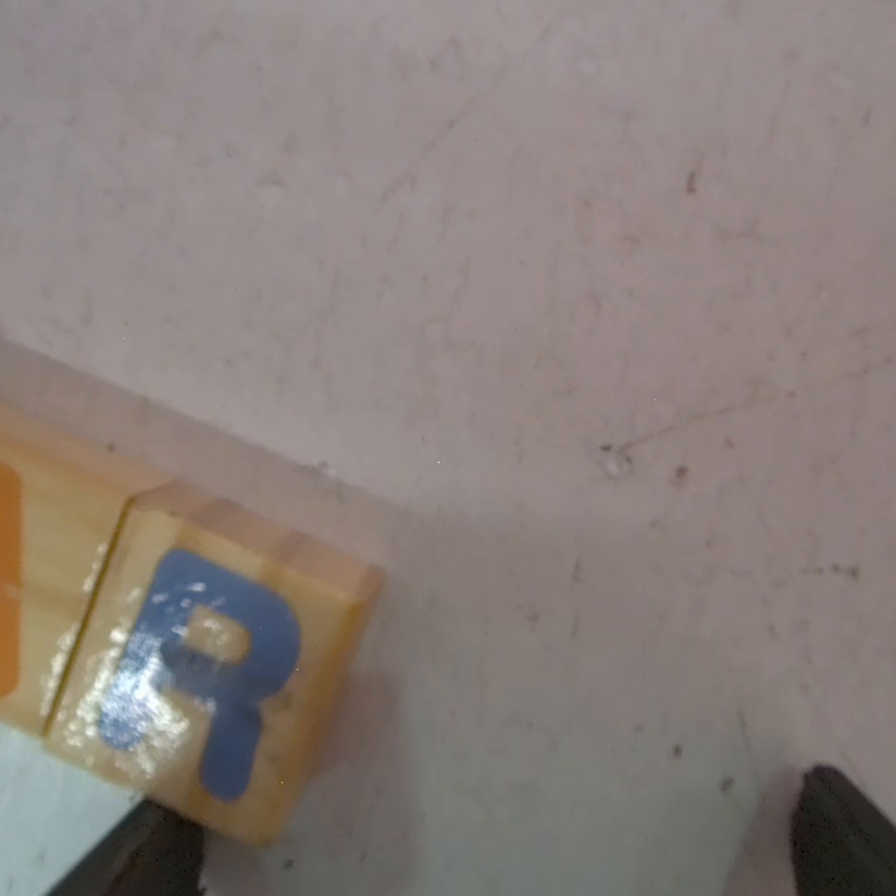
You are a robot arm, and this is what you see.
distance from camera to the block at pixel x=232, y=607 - 3.5 inches.
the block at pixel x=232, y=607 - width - 1.2 inches.
